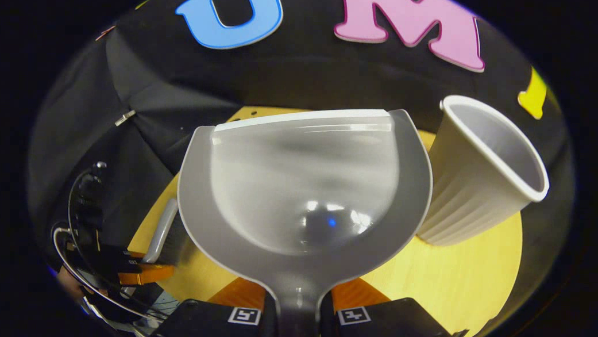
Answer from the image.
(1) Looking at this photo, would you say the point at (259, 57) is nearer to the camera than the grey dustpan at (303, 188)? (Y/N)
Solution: N
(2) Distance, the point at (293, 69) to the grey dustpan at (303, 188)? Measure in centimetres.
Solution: 48.4 centimetres
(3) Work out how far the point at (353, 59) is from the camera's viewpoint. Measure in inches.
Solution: 15.0 inches
